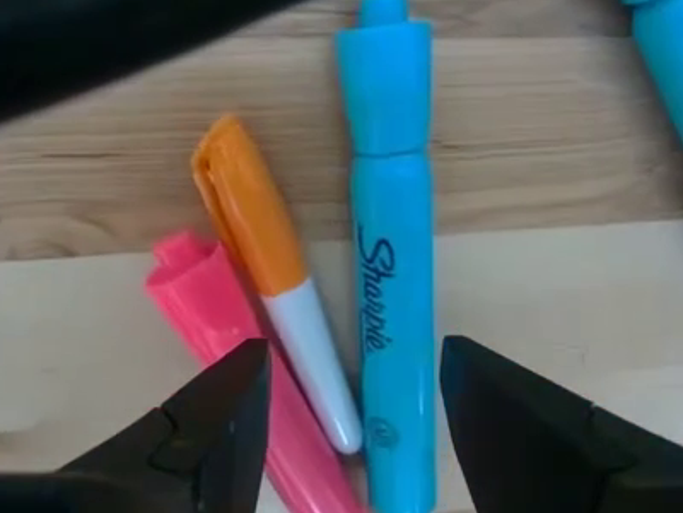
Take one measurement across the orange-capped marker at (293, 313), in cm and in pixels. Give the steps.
Actual size ~ 8.3 cm
Opposite edges: (210, 129), (355, 450)
Size in the image = sqrt((355 - 210)**2 + (450 - 129)**2) = 352 px
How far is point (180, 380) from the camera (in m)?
0.137
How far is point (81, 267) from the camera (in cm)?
12.3
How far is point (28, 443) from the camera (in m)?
0.137
